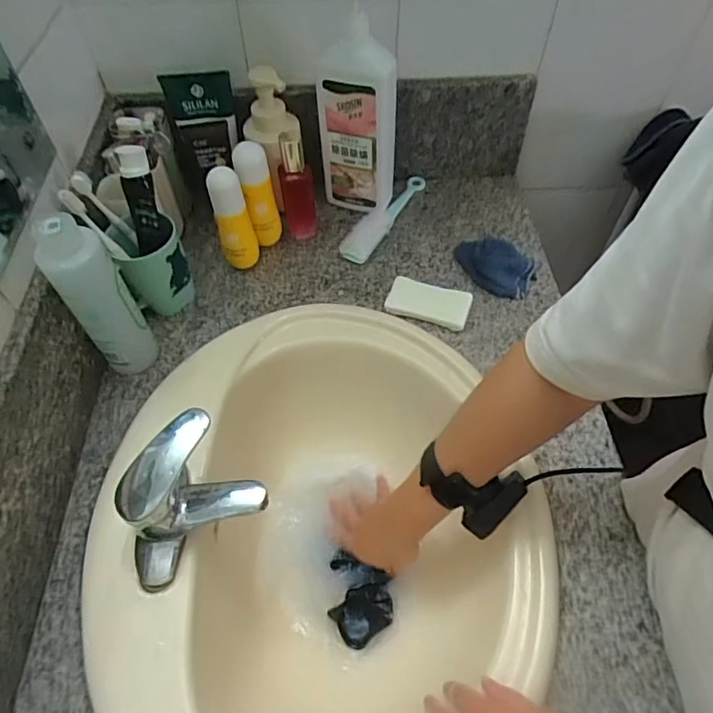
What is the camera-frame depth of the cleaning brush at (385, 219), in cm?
78.2
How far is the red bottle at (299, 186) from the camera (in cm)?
71.6
